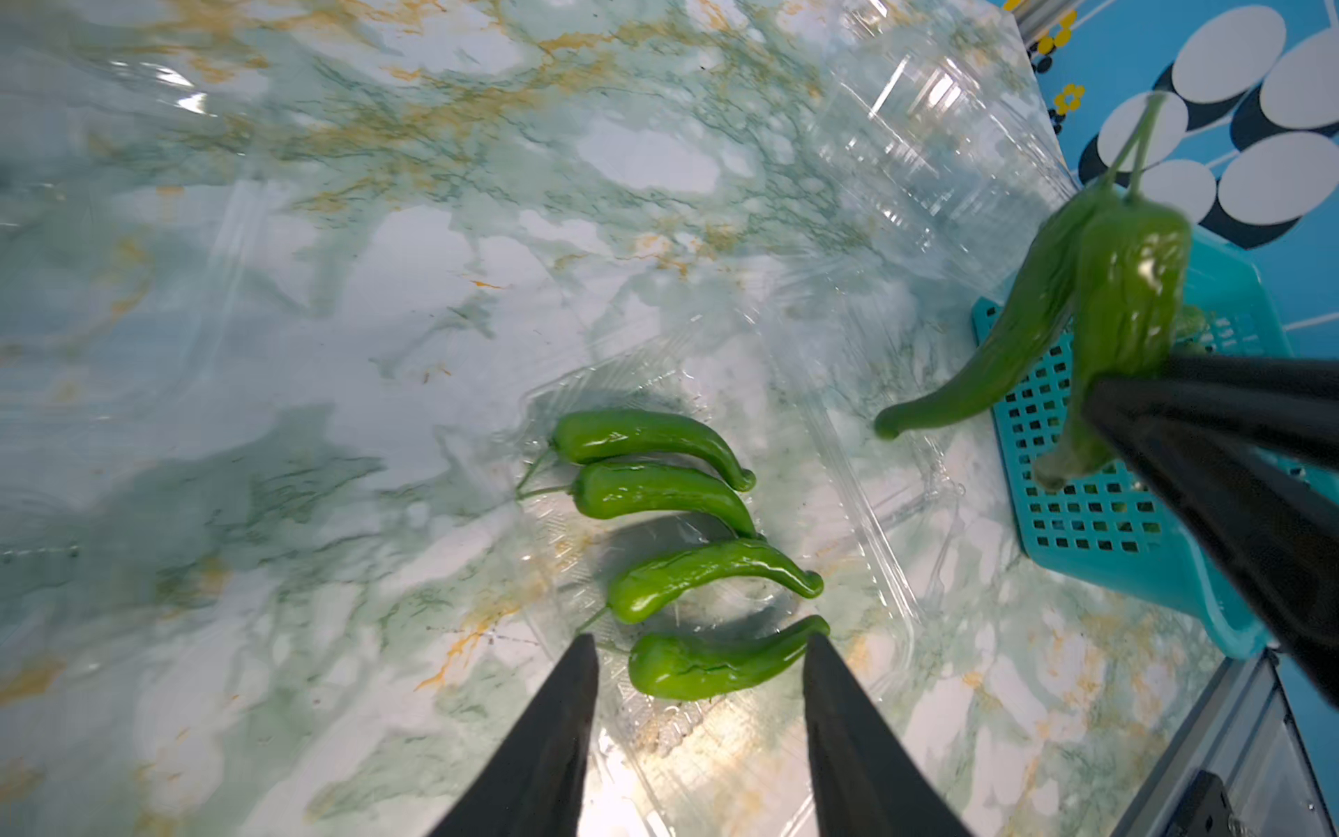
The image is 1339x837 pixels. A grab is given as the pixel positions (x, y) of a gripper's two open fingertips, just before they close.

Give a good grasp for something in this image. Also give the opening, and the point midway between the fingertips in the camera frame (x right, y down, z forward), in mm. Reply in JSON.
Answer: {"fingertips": [[727, 615], [728, 712]], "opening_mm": 38, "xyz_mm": [17, 117, 217]}

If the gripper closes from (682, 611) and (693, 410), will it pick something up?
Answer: Yes

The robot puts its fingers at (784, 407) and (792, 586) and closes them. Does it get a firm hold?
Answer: No

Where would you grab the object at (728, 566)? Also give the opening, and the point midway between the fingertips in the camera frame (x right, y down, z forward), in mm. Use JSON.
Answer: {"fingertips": [[684, 405], [690, 610]], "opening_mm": 90, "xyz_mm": [-2, 49, 225]}

